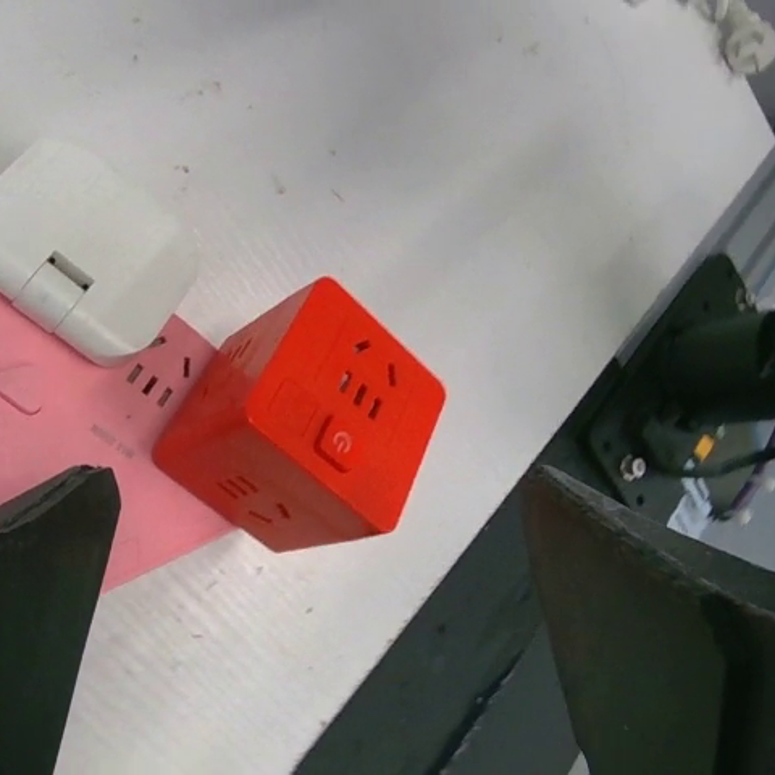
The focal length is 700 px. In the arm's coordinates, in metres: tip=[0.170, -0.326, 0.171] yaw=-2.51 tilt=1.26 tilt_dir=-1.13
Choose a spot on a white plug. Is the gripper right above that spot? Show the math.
White plug: at (73, 241)
Going straight down, the gripper lands at: (173, 534)
Gap right in the image ≈ -0.046 m
Gap up in the image ≈ 0.082 m
Image right, in the arm's axes = (cos(yaw), sin(yaw)) = (cos(-2.51), sin(-2.51)) = (-0.807, -0.590)
Image up, in the arm's axes = (-sin(yaw), cos(yaw)) = (0.590, -0.807)
Move = gap right × image right + gap up × image up = -0.046 × (-0.807, -0.590) + 0.082 × (0.590, -0.807) = (0.086, -0.039) m
New position = tip + move = (0.170, -0.326) + (0.086, -0.039) = (0.256, -0.365) m
Length of the move = √(0.086² + (-0.039)²) = 0.094 m
Lined up (within 0.02 m)? 0.094 ≥ 0.02, so no
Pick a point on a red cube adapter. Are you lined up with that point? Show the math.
Red cube adapter: at (291, 443)
Going straight down, the gripper lands at: (173, 534)
Gap right in the image ≈ 0.010 m
Gap up in the image ≈ 0.017 m
Image right, in the arm's axes = (cos(yaw), sin(yaw)) = (cos(-2.51), sin(-2.51)) = (-0.807, -0.590)
Image up, in the arm's axes = (-sin(yaw), cos(yaw)) = (0.590, -0.807)
Move = gap right × image right + gap up × image up = 0.010 × (-0.807, -0.590) + 0.017 × (0.590, -0.807) = (0.002, -0.020) m
New position = tip + move = (0.170, -0.326) + (0.002, -0.020) = (0.172, -0.346) m
Length of the move = √(0.002² + (-0.020)²) = 0.02010 m
Lined up (within 0.02 m)? 0.02010 ≥ 0.02, so no
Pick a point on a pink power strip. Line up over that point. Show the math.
Pink power strip: at (49, 412)
Going straight down, the gripper lands at: (173, 534)
Gap right in the image ≈ -0.044 m
Gap up in the image ≈ 0.032 m
Image right, in the arm's axes = (cos(yaw), sin(yaw)) = (cos(-2.51), sin(-2.51)) = (-0.807, -0.590)
Image up, in the arm's axes = (-sin(yaw), cos(yaw)) = (0.590, -0.807)
Move = gap right × image right + gap up × image up = -0.044 × (-0.807, -0.590) + 0.032 × (0.590, -0.807) = (0.054, 0.000) m
New position = tip + move = (0.170, -0.326) + (0.054, 0.000) = (0.224, -0.326) m
Length of the move = √(0.054² + 0.000²) = 0.054 m
Lined up before the move (within 0.02 m)? 0.054 ≥ 0.02, so no
